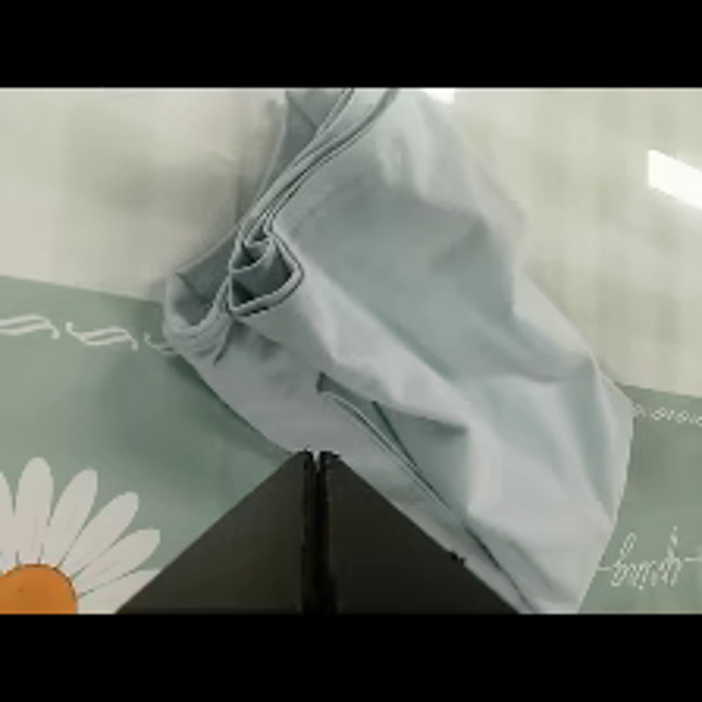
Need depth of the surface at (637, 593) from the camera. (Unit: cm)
The depth is 55.8 centimeters.
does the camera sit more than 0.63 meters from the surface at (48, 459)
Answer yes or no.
No
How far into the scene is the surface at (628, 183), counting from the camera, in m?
Roughly 0.588 meters.
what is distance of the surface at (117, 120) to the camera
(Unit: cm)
Roughly 33.2 centimeters from the viewpoint.
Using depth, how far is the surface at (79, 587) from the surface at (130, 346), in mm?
Best guess: 103 millimeters.
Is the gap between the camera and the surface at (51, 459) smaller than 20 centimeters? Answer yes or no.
No
